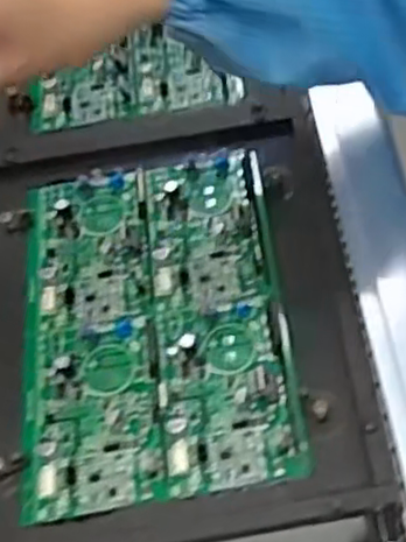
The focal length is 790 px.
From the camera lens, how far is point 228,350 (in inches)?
17.74

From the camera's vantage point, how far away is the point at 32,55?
395 millimetres

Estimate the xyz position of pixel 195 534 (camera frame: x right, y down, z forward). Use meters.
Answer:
(-0.003, 0.132, 0.402)

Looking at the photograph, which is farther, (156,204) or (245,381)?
(156,204)

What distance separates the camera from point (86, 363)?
46.1 centimetres

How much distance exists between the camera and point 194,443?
1.398 feet

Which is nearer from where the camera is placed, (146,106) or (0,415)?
(0,415)

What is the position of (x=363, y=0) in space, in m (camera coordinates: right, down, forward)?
(0.076, -0.129, 0.366)

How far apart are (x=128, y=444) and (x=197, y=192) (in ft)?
0.55

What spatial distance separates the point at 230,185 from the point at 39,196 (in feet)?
0.41

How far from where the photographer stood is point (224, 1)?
1.221 feet

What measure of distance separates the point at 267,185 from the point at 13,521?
24.2 cm

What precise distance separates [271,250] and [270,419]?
106mm

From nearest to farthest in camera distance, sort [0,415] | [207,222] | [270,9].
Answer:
1. [270,9]
2. [0,415]
3. [207,222]

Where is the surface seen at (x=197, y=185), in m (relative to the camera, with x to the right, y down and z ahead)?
(-0.003, -0.056, 0.513)

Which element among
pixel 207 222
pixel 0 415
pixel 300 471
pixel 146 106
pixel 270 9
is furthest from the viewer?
pixel 146 106

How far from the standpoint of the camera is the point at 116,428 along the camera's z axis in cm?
43.8

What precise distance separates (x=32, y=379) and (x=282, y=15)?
0.25 m

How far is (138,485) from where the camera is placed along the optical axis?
421 millimetres

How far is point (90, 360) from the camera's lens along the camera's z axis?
0.46m

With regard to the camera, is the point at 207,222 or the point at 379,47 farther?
the point at 207,222

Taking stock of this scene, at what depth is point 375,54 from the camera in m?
0.39
